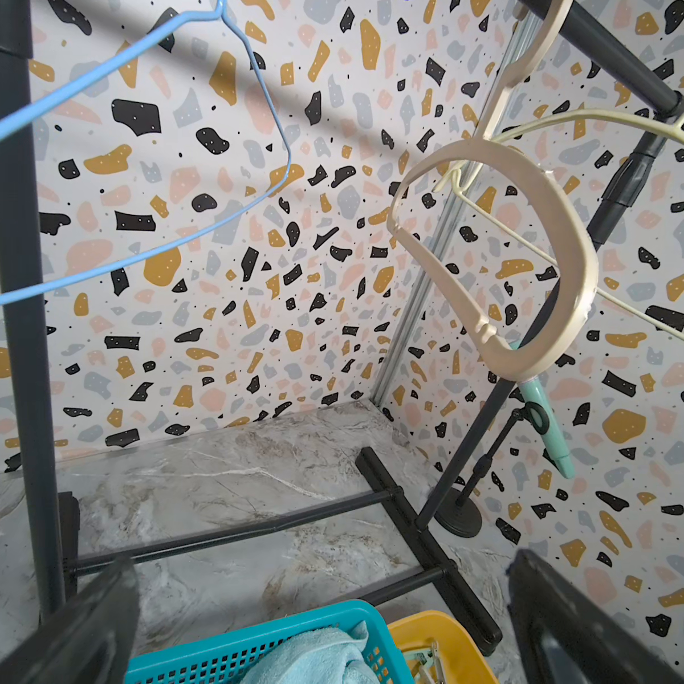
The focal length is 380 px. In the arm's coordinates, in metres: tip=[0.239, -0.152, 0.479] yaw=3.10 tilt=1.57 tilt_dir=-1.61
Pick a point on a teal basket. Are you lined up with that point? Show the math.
Teal basket: pixel (211, 661)
Going straight down, the gripper lands: below the picture
Error right in the picture ≈ -0.013 m
Error up in the picture ≈ 0.160 m
Picture right, in the arm's axes = (cos(yaw), sin(yaw)) = (cos(3.10), sin(3.10)) = (-0.999, 0.042)
Picture up, in the arm's axes = (-sin(yaw), cos(yaw)) = (-0.042, -0.999)
Move = error right * picture right + error up * picture up = -0.013 * (-0.999, 0.042) + 0.160 * (-0.042, -0.999) = (0.006, -0.160) m
Target = tip + move = (0.239, -0.152) + (0.006, -0.160) = (0.245, -0.312) m
Distance to move = sqrt(0.006^2 + (-0.160)^2) = 0.160 m
Lined up (within 0.02 m)? 0.160 >= 0.02, so no
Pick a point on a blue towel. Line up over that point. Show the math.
Blue towel: pixel (318, 656)
Going straight down, the gripper lands: below the picture
Error right in the picture ≈ 0.097 m
Error up in the picture ≈ 0.166 m
Picture right, in the arm's axes = (cos(yaw), sin(yaw)) = (cos(3.10), sin(3.10)) = (-0.999, 0.042)
Picture up, in the arm's axes = (-sin(yaw), cos(yaw)) = (-0.042, -0.999)
Move = error right * picture right + error up * picture up = 0.097 * (-0.999, 0.042) + 0.166 * (-0.042, -0.999) = (-0.104, -0.162) m
Target = tip + move = (0.239, -0.152) + (-0.104, -0.162) = (0.135, -0.314) m
Distance to move = sqrt((-0.104)^2 + (-0.162)^2) = 0.193 m
Lined up before the move (within 0.02 m)? 0.193 >= 0.02, so no
